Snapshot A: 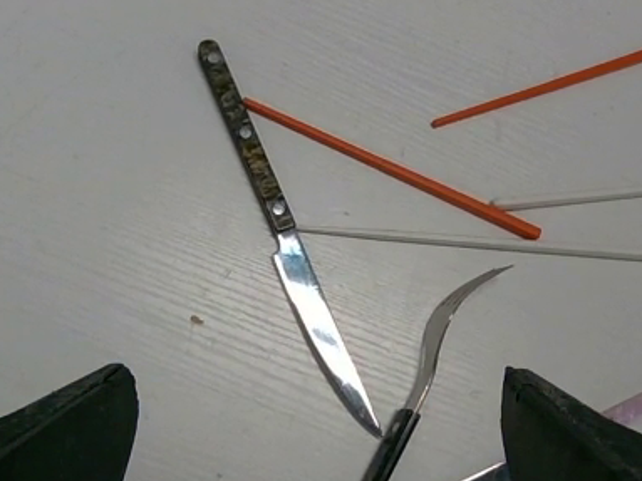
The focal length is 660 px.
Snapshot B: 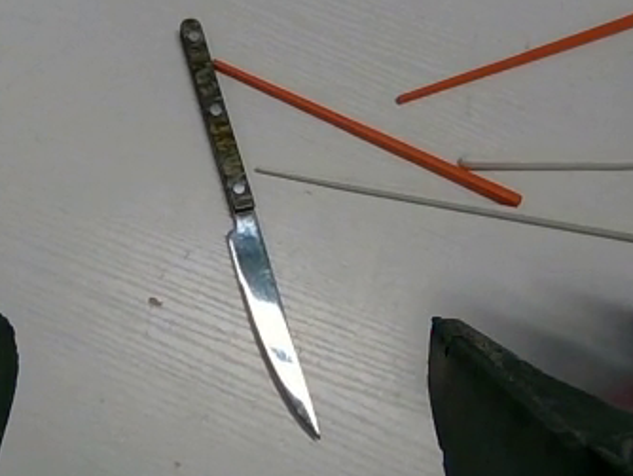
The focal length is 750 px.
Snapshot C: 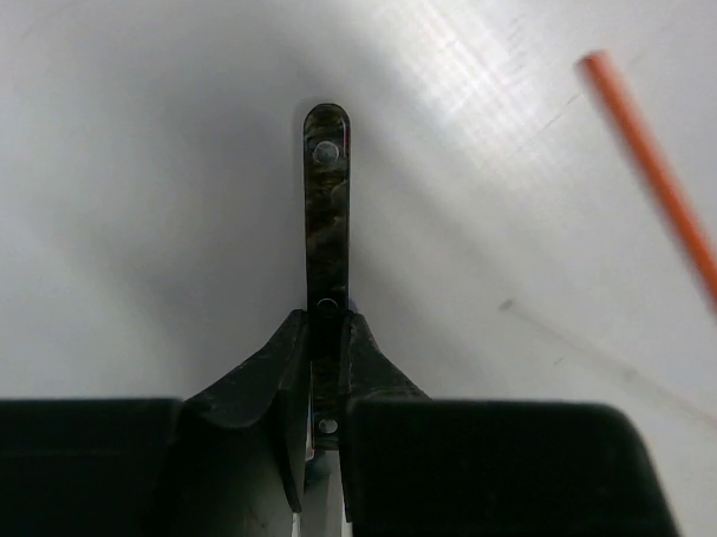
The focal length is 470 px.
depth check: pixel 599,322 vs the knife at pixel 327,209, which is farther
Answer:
pixel 599,322
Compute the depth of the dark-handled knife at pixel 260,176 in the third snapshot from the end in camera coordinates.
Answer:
approx. 36.0 cm
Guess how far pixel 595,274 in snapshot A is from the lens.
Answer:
approx. 39.1 cm
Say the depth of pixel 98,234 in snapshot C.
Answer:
approx. 14.1 cm
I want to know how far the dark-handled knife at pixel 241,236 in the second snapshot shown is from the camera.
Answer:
approx. 38.7 cm
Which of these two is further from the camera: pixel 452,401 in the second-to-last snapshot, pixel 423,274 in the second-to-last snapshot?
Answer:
pixel 423,274 in the second-to-last snapshot
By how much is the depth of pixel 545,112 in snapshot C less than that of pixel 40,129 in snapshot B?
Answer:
25.2 cm
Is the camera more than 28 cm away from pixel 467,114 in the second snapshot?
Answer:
yes
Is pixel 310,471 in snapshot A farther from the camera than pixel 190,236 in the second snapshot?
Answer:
no
